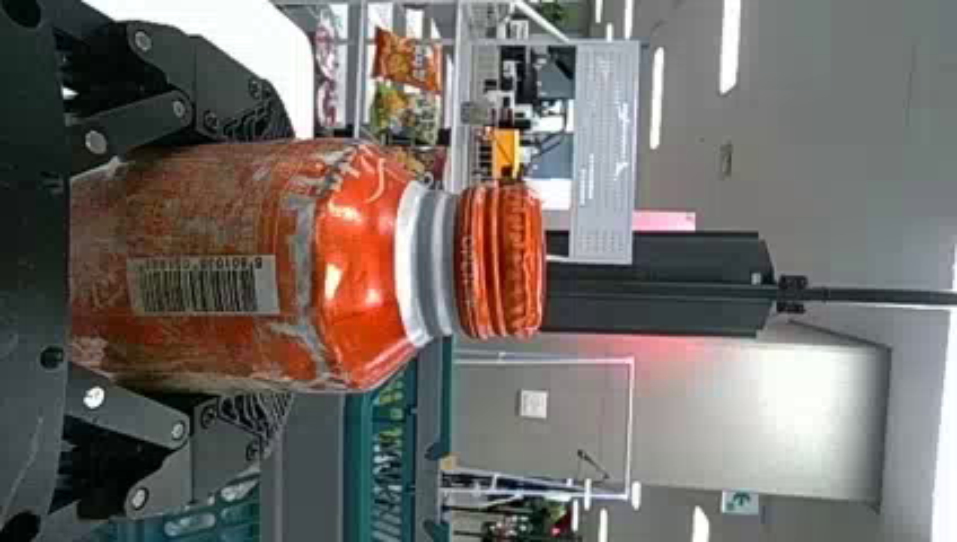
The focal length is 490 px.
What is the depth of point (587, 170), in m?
1.53
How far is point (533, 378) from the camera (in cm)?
232.0
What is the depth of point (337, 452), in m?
0.26
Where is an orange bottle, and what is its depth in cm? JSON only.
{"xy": [276, 265], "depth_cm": 11.7}
